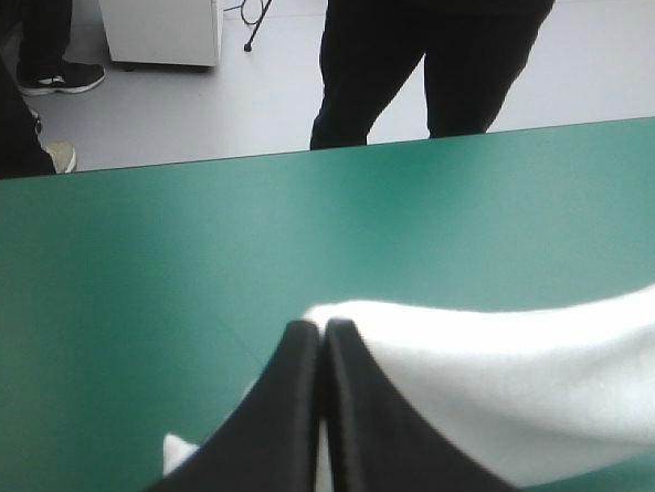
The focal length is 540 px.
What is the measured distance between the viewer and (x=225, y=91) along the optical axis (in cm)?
196.2

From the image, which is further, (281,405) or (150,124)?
(150,124)

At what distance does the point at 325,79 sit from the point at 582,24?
5.816ft

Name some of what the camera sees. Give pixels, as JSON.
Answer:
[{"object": "T-shirt", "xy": [521, 387]}]

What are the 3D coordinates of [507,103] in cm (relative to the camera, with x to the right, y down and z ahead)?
(66.3, -52.7, 200.8)

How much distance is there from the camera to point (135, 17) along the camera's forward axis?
1.836 meters

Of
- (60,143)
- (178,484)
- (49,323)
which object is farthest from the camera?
(60,143)

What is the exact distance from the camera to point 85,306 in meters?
0.554

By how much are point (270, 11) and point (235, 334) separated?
6.766 ft

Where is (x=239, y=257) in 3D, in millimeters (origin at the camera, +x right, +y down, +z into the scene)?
(-98, 12, 608)

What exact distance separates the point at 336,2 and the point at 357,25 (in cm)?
5.6

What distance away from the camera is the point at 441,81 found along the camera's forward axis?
3.550 feet

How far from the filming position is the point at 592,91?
2.101 m

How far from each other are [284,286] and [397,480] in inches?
20.85

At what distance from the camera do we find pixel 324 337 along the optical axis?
0.108 metres

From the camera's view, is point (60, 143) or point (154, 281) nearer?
point (154, 281)

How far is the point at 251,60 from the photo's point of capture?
2.084 metres

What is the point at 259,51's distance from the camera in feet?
6.962
